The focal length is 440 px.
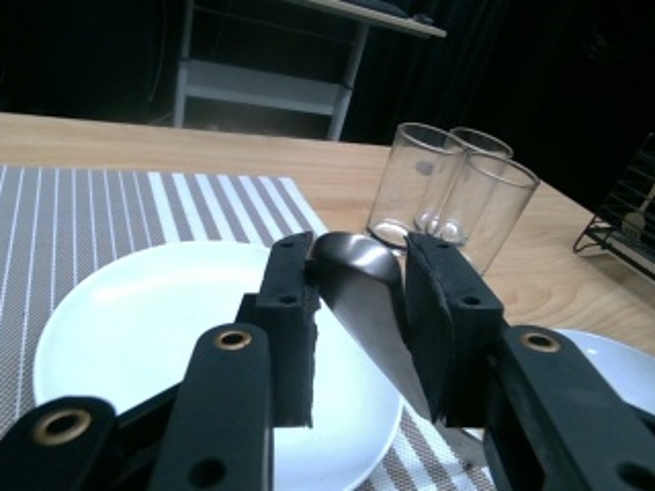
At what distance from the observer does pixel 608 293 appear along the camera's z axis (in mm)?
476

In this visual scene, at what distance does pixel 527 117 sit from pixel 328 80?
0.939 meters

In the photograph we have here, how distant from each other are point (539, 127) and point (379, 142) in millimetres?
1057

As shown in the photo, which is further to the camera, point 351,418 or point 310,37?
point 310,37

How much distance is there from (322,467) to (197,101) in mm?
2144

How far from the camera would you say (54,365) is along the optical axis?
0.214 m

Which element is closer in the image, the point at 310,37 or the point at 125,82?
the point at 125,82

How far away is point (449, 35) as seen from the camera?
2305mm

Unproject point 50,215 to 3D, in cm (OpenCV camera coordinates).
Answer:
(-21.2, -2.3, 33.1)

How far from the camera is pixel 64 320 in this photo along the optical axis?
0.777 ft

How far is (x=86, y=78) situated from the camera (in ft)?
5.120

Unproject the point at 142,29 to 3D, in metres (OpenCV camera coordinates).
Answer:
(-0.605, -0.705, 1.426)

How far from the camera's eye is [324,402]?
255mm

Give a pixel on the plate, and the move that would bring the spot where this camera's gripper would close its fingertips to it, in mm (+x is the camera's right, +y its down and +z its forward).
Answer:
[140, 318], offset (-122, 37, 153)

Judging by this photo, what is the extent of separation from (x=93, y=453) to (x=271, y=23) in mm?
2053

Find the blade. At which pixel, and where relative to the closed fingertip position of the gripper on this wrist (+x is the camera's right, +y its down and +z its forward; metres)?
[365, 297], offset (0.000, 0.004, -0.017)

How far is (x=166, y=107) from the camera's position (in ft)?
6.167

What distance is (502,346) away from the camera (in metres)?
0.071

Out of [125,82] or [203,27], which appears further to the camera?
[203,27]
